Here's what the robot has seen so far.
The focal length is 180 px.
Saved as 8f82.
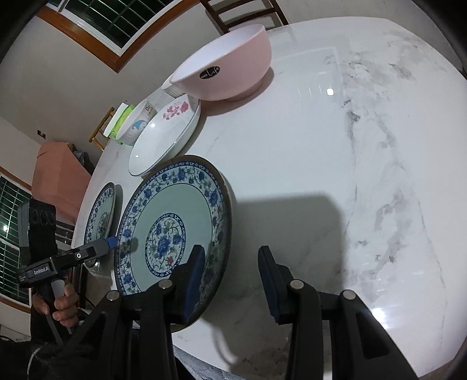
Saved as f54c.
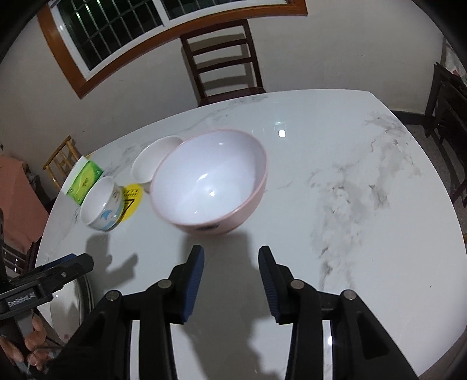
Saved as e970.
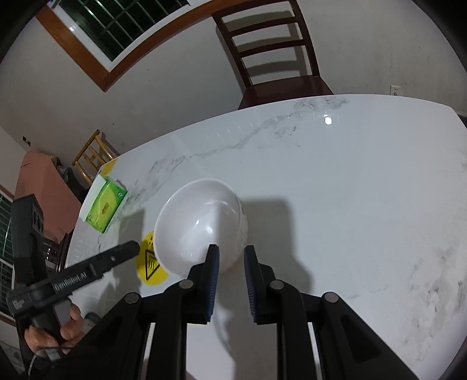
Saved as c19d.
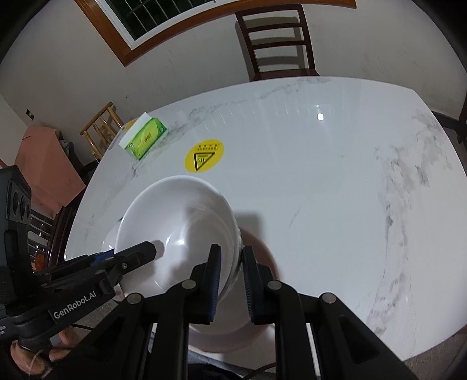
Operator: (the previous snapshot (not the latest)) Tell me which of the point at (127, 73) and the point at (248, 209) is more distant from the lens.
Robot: The point at (127, 73).
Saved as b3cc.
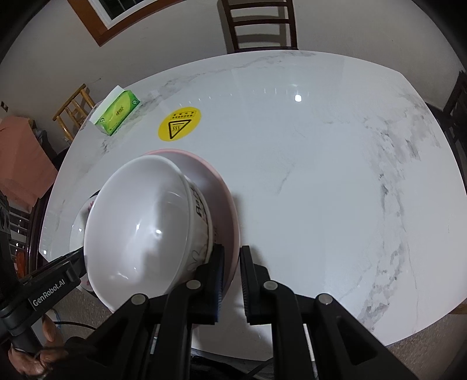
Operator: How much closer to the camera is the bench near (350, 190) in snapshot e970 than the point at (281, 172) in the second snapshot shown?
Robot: 9.4 cm.
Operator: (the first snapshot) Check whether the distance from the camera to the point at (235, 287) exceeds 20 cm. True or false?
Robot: False.
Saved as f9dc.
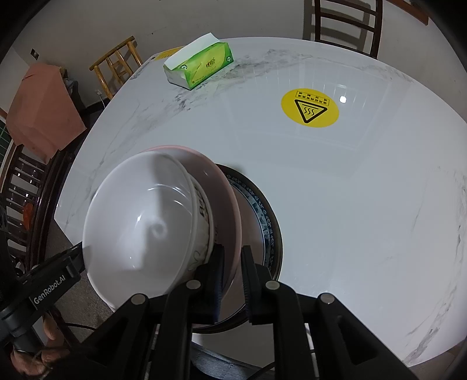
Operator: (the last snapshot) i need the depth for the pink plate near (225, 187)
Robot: 13.2 cm.
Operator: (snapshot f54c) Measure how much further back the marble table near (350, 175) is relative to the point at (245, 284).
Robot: 3.8 cm.
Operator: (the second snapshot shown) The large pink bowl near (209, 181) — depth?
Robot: 29.5 cm.
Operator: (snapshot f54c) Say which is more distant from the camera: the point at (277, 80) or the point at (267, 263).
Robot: The point at (277, 80).
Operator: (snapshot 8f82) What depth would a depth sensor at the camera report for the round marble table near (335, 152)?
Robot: 12.8 cm.
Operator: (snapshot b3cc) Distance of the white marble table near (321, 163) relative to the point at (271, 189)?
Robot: 8.6 cm.
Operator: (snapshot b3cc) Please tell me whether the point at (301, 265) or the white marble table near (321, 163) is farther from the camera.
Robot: The white marble table near (321, 163).
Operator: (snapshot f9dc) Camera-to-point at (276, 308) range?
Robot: 6.4 cm.
